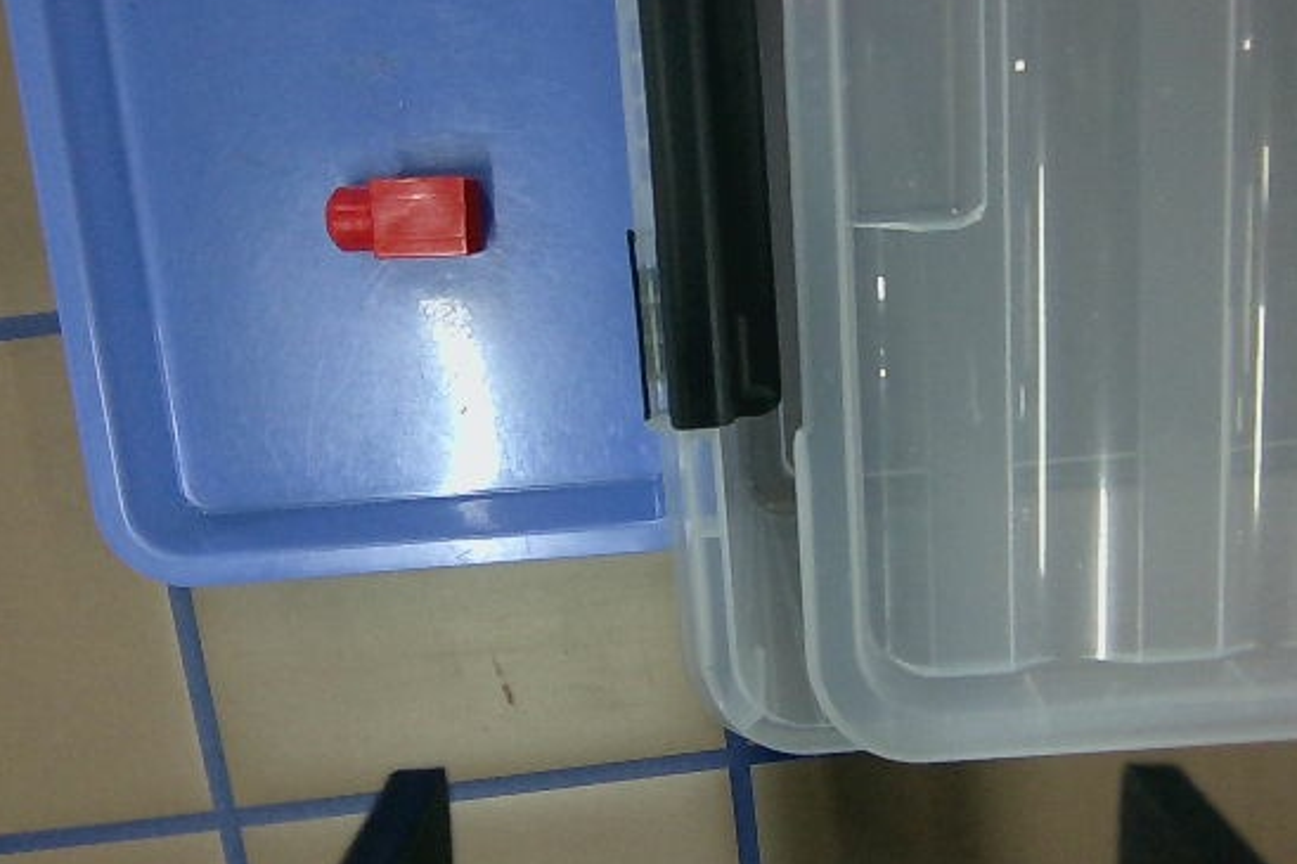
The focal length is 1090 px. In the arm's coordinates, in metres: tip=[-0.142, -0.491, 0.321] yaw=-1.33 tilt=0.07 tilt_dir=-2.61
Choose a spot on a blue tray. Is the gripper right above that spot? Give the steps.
Blue tray: at (252, 498)
Where the gripper would land: (739, 494)
Offset right in the image ≈ -0.205 m
Offset up in the image ≈ -0.045 m
Image right, in the arm's axes = (cos(yaw), sin(yaw)) = (cos(-1.33), sin(-1.33)) = (0.238, -0.971)
Image up, in the arm's axes = (-sin(yaw), cos(yaw)) = (0.971, 0.238)
Move = offset right × image right + offset up × image up = -0.205 × (0.238, -0.971) + (-0.045) × (0.971, 0.238) = (-0.092, 0.188) m
Target = tip + move = (-0.142, -0.491) + (-0.092, 0.188) = (-0.234, -0.303) m
Distance to move = √((-0.092)² + 0.188²) = 0.209 m
Lined up (within 0.02 m)? 0.209 ≥ 0.02, so no
